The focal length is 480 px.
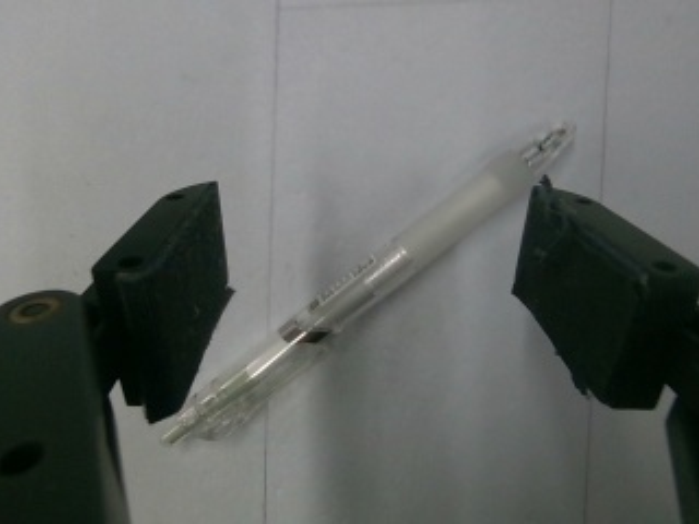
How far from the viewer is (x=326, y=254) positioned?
142mm

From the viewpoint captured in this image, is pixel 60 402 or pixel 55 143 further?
pixel 55 143

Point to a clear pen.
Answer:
(370, 271)

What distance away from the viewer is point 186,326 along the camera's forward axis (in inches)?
3.48

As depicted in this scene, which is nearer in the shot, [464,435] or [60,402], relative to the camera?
[60,402]

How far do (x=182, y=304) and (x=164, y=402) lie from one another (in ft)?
0.06

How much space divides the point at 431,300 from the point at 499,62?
0.07 metres

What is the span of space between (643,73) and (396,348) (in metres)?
0.10

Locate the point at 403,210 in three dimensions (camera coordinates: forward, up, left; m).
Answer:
(0.138, 0.015, -0.015)

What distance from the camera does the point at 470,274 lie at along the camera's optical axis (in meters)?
0.14

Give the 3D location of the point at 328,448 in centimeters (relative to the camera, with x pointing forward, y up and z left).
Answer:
(14.5, -5.7, 0.6)

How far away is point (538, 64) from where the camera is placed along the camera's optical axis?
130mm

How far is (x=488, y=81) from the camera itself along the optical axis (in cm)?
13.2

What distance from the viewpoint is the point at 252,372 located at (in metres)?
0.15

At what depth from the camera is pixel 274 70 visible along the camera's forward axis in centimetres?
14.2

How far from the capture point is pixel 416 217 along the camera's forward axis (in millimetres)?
138

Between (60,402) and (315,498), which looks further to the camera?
(315,498)

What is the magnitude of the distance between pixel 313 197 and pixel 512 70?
66mm
